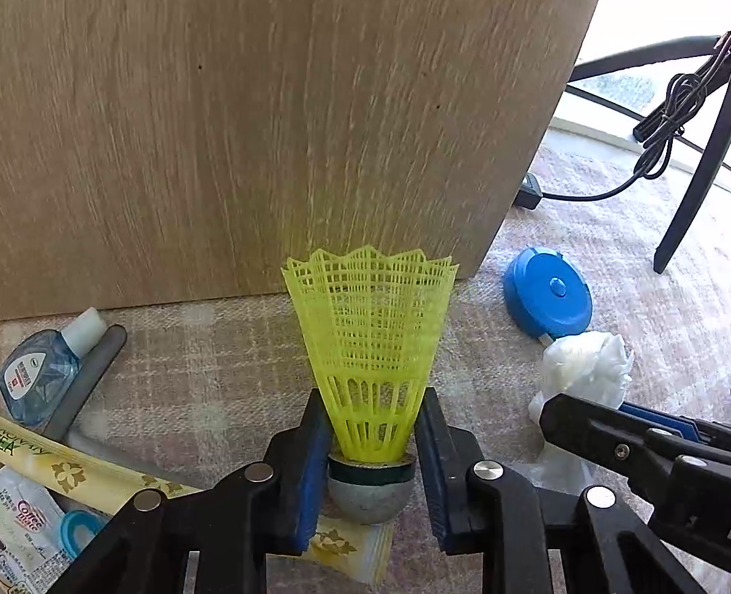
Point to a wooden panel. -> (228, 82)
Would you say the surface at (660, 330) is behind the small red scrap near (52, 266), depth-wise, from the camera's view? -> not found
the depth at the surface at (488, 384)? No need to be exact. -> about 0.16 metres
